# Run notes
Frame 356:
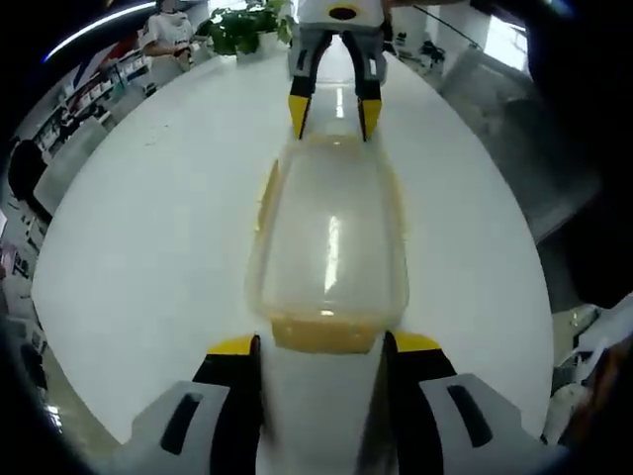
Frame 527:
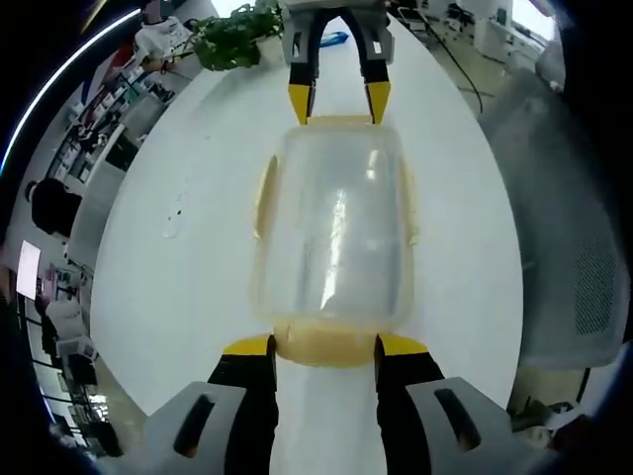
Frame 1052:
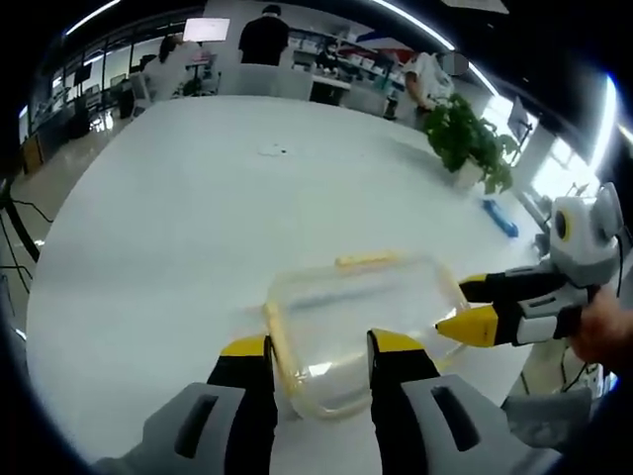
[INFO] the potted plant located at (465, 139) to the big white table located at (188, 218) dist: 0.705m
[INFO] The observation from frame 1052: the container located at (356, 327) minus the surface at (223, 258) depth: -0.033m
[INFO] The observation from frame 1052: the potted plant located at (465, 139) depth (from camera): 0.472m
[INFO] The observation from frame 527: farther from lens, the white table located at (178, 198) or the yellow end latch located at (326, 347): The white table
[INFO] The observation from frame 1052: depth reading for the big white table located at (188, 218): 0.236m
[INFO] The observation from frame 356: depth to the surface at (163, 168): 0.224m
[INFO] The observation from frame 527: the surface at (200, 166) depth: 0.392m
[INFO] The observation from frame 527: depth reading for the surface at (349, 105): 0.350m
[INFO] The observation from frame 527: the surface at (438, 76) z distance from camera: 0.343m
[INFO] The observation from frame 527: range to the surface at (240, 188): 0.333m
